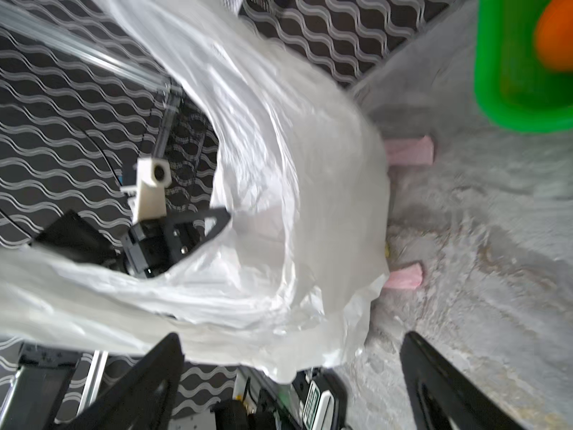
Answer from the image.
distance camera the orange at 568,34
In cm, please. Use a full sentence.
The distance between the camera and the orange at 568,34 comes out to 21.4 centimeters.

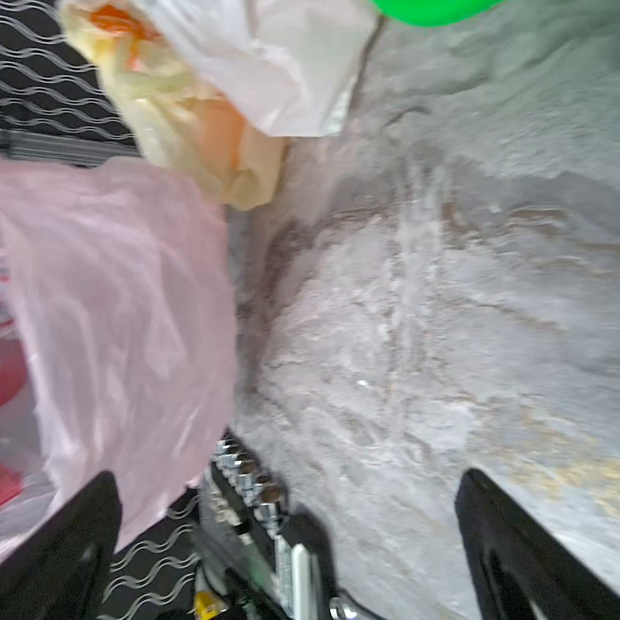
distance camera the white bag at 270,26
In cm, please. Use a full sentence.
The distance between the camera and the white bag at 270,26 comes out to 23.2 centimeters.

